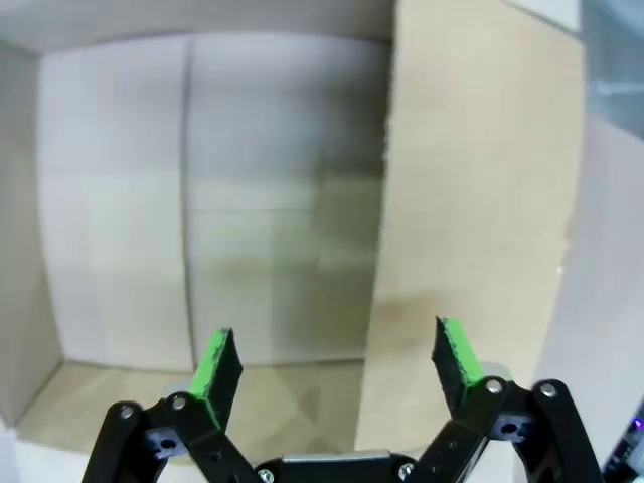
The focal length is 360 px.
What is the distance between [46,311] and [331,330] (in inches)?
9.19

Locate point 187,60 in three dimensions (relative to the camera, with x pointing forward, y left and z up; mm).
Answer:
(210, 90, 125)

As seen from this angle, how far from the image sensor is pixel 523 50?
132 millimetres

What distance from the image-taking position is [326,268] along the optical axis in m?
0.264

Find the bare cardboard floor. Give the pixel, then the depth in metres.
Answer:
(271, 272), 0.258 metres

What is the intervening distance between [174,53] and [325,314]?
21.7 cm

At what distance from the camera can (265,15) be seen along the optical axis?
0.183m

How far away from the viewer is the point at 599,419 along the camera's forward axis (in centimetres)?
39.7

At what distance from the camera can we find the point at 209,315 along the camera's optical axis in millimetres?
260

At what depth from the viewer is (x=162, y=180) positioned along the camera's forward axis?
22.8 centimetres

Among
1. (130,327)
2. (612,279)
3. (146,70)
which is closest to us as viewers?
(146,70)

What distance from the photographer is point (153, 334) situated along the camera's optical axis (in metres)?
0.255

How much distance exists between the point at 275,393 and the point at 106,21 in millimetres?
274

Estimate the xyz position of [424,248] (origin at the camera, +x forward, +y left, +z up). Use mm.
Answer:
(152, -43, 0)

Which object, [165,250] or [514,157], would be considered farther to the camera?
[165,250]

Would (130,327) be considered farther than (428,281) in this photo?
Yes

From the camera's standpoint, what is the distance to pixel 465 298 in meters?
0.163

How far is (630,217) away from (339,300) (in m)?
0.344
